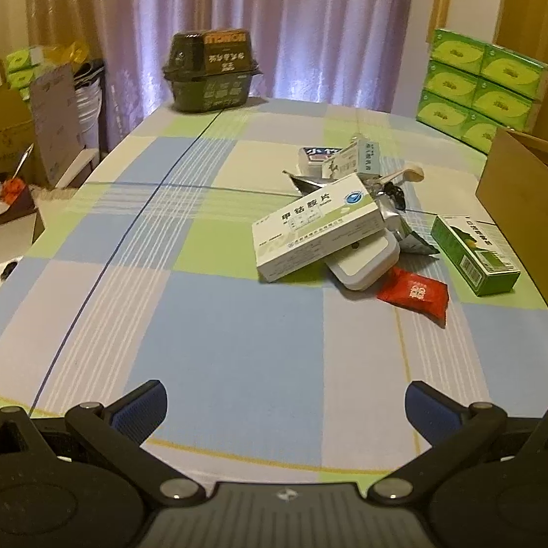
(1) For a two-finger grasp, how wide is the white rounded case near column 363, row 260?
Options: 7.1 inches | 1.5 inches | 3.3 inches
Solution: 1.5 inches
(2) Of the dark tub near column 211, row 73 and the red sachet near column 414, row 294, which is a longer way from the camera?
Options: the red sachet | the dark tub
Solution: the dark tub
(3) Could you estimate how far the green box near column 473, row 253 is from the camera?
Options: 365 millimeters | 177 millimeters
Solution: 365 millimeters
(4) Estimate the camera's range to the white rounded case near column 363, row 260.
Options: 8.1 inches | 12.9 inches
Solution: 12.9 inches
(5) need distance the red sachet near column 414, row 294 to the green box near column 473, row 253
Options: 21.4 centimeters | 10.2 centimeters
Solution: 10.2 centimeters
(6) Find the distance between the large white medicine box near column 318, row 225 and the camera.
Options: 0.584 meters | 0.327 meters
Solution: 0.327 meters
